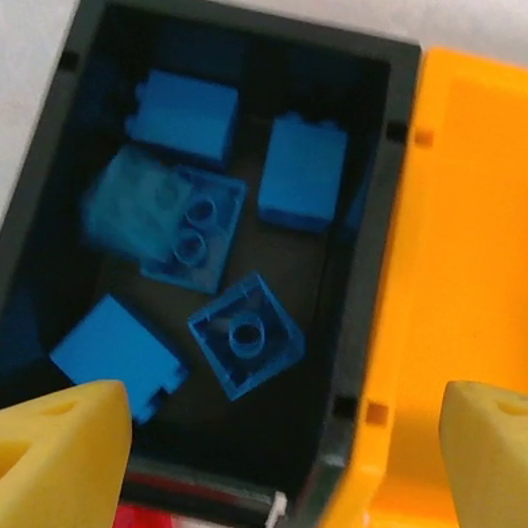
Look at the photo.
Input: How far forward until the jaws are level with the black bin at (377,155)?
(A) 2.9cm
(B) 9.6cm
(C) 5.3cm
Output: (B) 9.6cm
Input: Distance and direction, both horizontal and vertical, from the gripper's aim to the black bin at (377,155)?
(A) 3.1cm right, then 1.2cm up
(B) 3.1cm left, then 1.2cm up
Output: (A) 3.1cm right, then 1.2cm up
